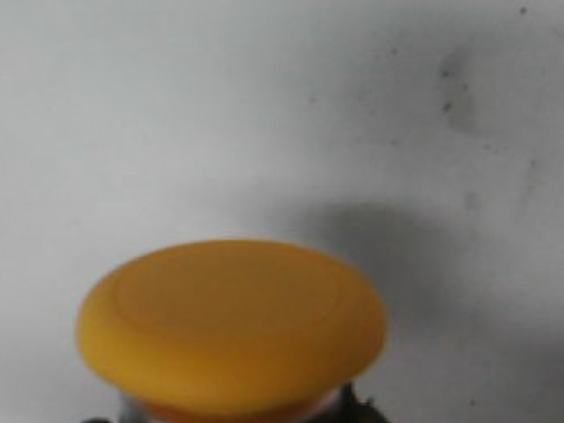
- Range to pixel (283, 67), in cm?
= 17.7
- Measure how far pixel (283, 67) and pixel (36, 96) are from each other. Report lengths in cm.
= 5.5
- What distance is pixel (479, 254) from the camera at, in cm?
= 17.9
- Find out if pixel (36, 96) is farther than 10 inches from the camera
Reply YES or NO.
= NO
